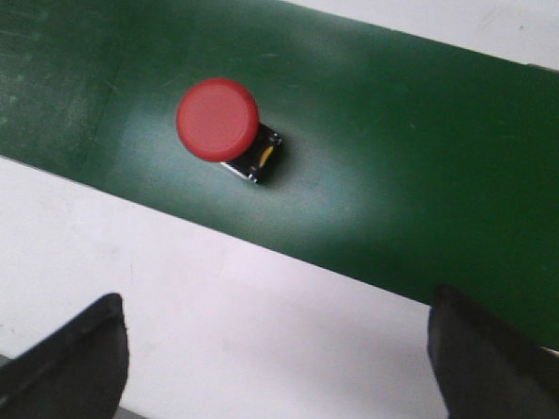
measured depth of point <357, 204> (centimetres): 27
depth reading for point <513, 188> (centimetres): 27
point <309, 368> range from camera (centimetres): 34
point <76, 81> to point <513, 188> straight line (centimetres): 27
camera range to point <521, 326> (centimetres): 26
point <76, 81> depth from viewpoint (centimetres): 30
